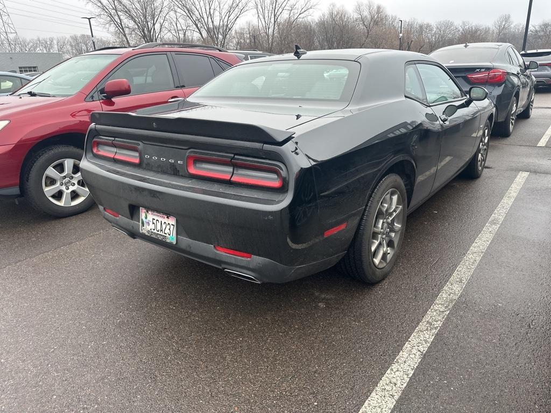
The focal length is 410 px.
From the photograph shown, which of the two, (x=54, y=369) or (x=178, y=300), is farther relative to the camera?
(x=178, y=300)

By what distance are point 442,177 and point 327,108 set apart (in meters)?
1.69

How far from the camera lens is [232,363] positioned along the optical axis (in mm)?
2199

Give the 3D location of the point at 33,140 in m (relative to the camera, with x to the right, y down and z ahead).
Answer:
(-2.34, -0.64, 3.93)

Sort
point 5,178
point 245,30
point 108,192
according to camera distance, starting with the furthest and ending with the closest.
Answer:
point 245,30
point 5,178
point 108,192

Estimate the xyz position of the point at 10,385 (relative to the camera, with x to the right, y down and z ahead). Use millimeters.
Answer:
(-1333, 903, 2053)

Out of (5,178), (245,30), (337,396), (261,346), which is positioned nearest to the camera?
(337,396)

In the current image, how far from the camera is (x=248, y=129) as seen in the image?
2.07 m

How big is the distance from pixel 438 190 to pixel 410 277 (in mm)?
1290

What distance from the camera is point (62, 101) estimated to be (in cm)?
423

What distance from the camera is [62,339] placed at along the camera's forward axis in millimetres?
2404

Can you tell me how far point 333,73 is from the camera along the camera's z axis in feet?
9.86

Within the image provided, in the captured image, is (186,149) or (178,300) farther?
(178,300)

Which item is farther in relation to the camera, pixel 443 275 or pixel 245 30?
pixel 245 30

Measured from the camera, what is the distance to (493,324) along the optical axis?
2.43 m

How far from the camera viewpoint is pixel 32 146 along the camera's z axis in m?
3.96

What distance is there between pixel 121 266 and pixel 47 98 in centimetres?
229

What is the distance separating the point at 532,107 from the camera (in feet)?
38.0

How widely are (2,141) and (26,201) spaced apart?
0.82 m

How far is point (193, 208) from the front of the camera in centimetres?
225

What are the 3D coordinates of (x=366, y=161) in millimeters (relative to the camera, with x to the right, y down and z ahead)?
(542, -269, 2441)

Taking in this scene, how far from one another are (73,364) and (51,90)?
3.60m

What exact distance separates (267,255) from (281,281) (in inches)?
7.6
